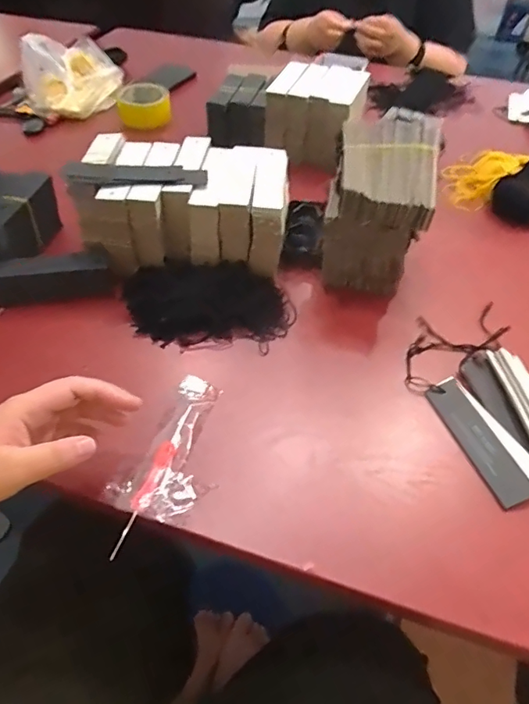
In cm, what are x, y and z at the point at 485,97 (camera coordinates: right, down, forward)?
(46.1, -53.1, 101.4)

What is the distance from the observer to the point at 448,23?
1376 mm

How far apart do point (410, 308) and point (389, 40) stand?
3.002 feet

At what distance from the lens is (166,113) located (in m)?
0.834

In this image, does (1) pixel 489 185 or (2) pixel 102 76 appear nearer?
(1) pixel 489 185

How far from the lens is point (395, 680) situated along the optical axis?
1.389 ft

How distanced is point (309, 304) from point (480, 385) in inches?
8.14

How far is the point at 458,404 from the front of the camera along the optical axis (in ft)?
1.558

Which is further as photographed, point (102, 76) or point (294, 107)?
point (102, 76)

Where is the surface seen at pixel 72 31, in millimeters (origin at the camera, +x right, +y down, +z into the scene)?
(-460, -768, 1142)

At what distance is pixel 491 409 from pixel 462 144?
2.207 ft

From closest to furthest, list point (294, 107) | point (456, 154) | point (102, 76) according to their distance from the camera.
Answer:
point (294, 107) → point (102, 76) → point (456, 154)

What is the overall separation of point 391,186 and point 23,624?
21.24 inches

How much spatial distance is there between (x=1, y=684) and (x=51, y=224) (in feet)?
1.683

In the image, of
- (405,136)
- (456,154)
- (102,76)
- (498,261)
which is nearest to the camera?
(405,136)

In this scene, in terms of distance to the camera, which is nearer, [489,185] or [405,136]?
[405,136]

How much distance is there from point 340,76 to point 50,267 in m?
0.562

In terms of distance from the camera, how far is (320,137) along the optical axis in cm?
76.3

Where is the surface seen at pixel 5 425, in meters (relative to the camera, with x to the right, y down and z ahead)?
(-0.174, 0.049, 0.326)

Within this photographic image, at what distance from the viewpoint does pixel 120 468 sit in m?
0.428

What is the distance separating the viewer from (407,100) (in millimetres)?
1028

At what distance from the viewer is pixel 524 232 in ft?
2.311

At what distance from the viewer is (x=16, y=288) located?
0.559m
